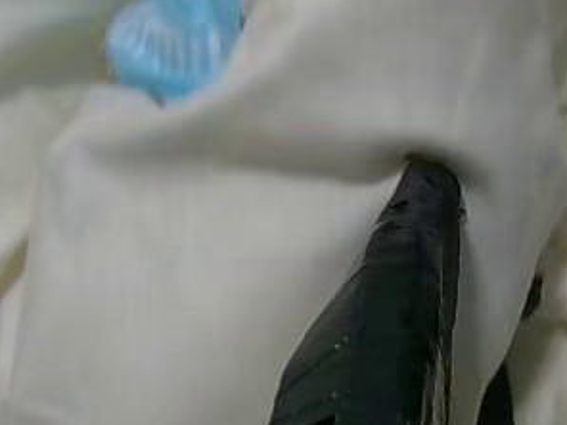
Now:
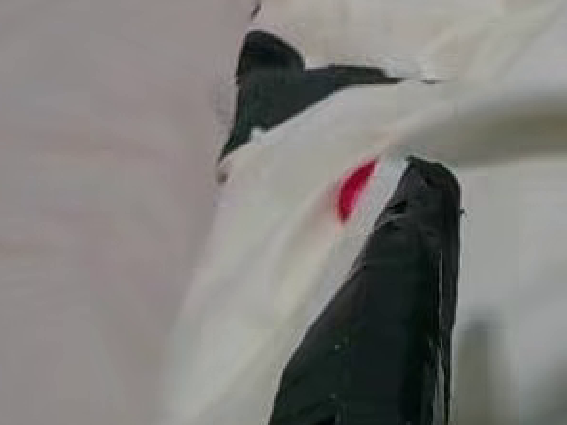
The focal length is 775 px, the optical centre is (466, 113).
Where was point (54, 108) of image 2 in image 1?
out of view
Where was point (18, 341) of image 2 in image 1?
out of view
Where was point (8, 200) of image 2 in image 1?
out of view
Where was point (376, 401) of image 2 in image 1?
on the gripper
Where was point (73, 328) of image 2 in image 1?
out of view
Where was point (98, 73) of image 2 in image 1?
out of view
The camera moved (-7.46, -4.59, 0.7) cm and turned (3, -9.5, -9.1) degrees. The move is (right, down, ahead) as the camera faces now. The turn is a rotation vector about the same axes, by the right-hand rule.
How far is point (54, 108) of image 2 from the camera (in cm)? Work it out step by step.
Match in image 1: out of view, so can't triangulate
Depth by eye ≈ 44.3 cm
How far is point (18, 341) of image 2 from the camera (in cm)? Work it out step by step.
Match in image 1: out of view, so can't triangulate
Depth by eye ≈ 30.9 cm
